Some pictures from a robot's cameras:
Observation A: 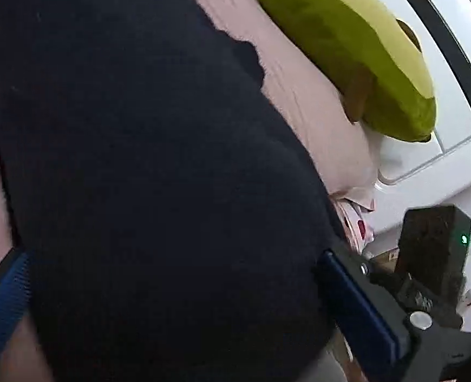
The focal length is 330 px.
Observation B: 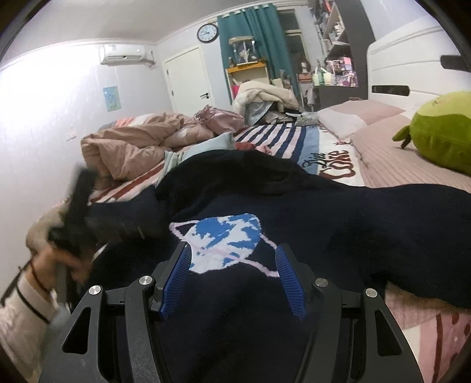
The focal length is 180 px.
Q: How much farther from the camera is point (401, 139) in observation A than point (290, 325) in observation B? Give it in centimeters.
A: 34.6 centimeters.
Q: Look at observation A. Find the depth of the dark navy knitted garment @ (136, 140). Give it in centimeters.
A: About 12.4 centimeters.
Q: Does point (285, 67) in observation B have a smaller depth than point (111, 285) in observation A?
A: No.
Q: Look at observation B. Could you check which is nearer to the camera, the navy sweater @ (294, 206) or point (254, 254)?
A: Point (254, 254).
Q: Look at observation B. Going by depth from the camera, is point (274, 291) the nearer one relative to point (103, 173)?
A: Yes.
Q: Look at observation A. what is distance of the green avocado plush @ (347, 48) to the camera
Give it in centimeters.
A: About 41.4 centimeters.
